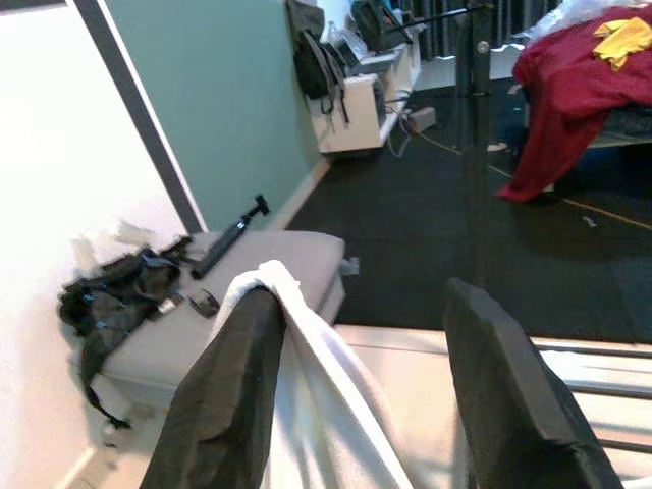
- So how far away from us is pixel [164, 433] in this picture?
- ~0.064 meters
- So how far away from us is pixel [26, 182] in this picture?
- ~0.861 meters
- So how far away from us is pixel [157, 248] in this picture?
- ~1.153 meters
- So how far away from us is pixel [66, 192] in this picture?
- ~0.937 meters
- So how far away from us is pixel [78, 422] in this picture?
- ~0.960 meters
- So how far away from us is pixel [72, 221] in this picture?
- ~0.949 meters
